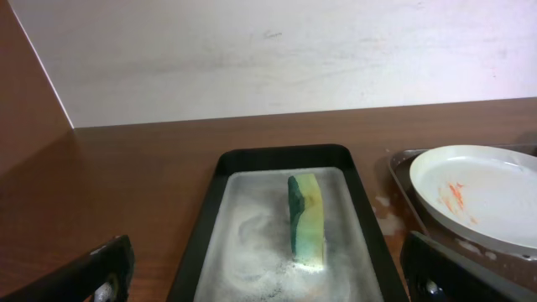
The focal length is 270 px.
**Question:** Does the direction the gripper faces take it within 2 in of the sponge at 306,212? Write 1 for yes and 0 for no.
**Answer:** 0

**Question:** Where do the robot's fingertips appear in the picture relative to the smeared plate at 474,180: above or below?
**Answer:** Below

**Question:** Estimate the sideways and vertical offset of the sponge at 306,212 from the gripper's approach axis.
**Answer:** 4 cm right; 10 cm down

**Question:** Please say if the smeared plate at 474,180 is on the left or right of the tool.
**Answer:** Right

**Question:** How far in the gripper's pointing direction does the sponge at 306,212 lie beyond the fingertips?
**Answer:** 15 cm

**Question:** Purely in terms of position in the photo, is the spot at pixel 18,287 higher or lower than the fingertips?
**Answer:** Lower

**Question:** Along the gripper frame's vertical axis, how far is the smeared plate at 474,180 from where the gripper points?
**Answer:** 12 cm down

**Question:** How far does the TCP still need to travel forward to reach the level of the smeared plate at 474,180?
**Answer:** 23 cm

